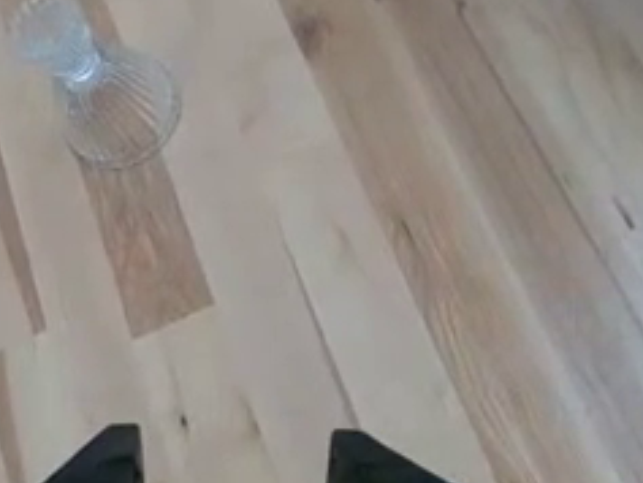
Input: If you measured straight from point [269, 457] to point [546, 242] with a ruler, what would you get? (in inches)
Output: 6.1
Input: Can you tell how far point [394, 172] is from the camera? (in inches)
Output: 17.2
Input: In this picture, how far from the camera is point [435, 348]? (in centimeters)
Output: 40.2
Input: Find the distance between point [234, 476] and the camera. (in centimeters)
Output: 39.9
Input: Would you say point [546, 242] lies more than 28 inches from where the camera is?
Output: no
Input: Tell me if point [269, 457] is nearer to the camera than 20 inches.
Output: yes
